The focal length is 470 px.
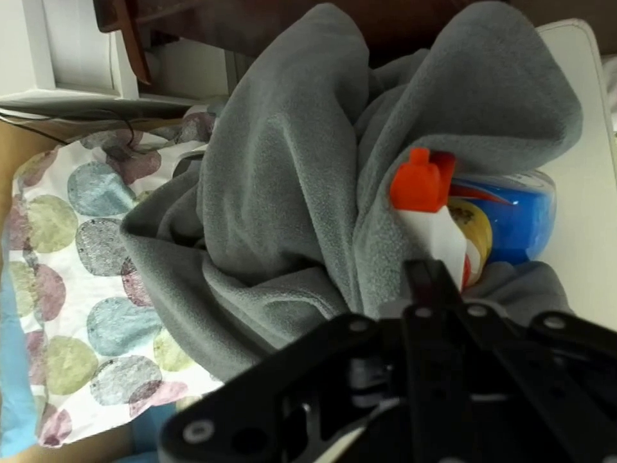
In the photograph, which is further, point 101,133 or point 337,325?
point 101,133

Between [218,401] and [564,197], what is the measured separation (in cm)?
38.1

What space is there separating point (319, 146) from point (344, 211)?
1.22 inches

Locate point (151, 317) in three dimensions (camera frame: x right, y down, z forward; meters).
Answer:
(-0.330, 0.181, 1.019)

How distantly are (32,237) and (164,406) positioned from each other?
0.584 m

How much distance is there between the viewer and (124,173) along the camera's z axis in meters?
1.055

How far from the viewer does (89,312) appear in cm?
99.3

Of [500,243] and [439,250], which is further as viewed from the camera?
[500,243]

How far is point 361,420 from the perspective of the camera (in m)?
0.119

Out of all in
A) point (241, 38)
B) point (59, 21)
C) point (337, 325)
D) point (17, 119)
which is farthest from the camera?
point (17, 119)

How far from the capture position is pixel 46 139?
1.139 meters

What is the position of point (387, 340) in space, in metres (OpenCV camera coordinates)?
(0.021, 0.029, 0.122)

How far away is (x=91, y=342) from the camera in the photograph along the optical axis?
0.991m

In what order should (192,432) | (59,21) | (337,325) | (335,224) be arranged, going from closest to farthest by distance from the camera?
(192,432) → (337,325) → (335,224) → (59,21)

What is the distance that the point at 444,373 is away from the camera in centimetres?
9.2

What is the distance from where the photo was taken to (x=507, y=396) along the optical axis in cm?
9.3

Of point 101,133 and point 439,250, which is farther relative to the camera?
point 101,133

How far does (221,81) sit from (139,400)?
35.67 inches

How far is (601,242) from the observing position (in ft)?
1.244

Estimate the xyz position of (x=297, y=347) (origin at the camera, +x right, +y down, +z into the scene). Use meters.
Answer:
(-0.002, 0.027, 0.111)

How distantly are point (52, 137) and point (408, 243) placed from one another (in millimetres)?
1171

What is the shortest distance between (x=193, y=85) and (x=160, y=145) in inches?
14.64

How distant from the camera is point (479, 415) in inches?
3.50
